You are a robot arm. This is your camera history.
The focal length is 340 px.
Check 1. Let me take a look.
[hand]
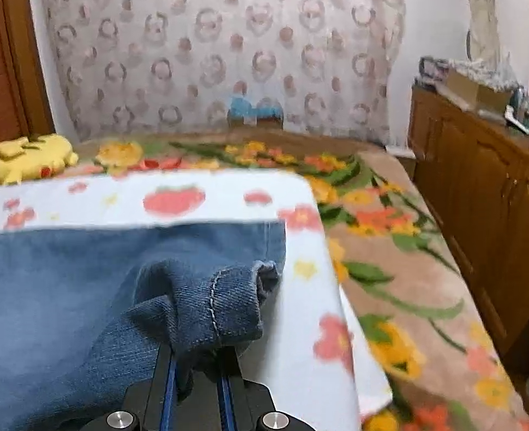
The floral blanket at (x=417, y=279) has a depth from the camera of 0.67 meters.
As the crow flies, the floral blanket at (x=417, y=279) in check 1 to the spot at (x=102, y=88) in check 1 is 2.05 meters.
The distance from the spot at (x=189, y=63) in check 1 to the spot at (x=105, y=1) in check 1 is 0.68 meters.
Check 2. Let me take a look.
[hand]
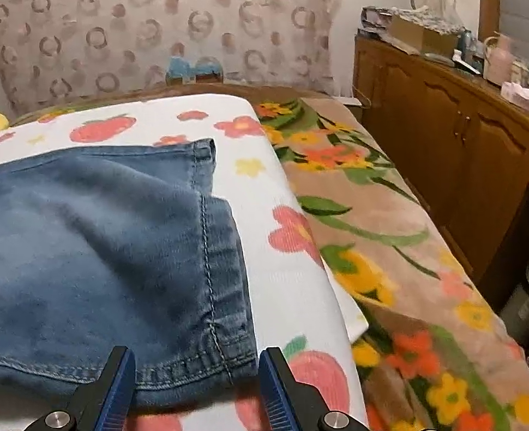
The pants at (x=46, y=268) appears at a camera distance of 0.14 meters.
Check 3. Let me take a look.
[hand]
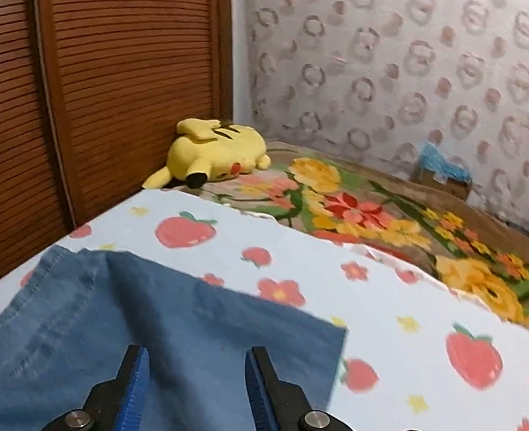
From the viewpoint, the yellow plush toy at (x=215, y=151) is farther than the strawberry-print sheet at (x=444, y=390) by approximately 0.76 meters.
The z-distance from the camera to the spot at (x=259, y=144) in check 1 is 1.33 meters.
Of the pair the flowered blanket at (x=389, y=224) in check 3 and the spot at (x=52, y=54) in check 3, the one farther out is the flowered blanket at (x=389, y=224) in check 3.
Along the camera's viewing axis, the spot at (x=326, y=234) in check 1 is 0.80 meters out.
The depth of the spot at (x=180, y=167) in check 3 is 0.97 meters.
